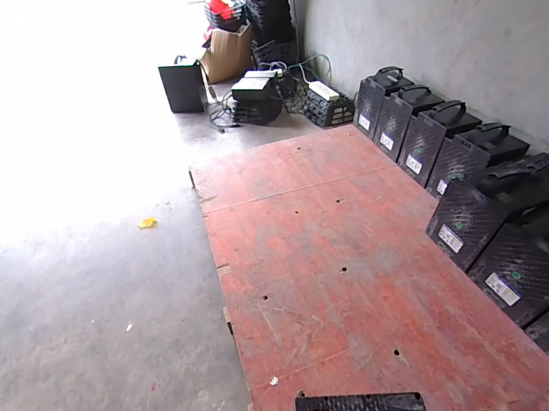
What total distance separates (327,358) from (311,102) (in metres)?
1.400

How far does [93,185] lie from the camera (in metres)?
1.475

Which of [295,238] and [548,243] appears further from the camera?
[295,238]

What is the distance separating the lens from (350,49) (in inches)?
64.90

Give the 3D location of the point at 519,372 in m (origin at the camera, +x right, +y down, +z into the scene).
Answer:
(0.576, 0.395, 0.692)

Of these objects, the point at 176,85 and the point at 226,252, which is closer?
the point at 226,252

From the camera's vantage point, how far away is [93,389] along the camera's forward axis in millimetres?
809

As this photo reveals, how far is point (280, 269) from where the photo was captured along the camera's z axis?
923 mm

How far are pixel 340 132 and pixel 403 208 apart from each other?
55.3 centimetres

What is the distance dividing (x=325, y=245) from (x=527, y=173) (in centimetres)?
56.9

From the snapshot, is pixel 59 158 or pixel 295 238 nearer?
pixel 295 238

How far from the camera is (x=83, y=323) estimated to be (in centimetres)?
94.3

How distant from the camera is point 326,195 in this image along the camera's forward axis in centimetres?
113.8

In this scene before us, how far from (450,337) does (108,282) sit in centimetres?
108.2

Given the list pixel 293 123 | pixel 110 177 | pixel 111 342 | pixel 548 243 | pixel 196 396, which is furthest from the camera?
pixel 293 123

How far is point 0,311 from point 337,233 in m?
1.173

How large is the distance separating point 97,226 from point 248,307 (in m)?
0.814

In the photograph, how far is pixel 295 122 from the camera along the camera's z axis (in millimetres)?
1721

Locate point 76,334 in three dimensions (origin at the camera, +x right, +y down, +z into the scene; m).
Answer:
(-0.619, 0.404, 0.920)

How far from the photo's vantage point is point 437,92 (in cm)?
122.4

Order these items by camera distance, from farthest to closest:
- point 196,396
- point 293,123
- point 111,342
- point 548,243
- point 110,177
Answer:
1. point 293,123
2. point 110,177
3. point 111,342
4. point 196,396
5. point 548,243

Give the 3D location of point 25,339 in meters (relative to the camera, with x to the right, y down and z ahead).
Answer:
(-0.779, 0.420, 0.920)

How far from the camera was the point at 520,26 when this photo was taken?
2.917ft
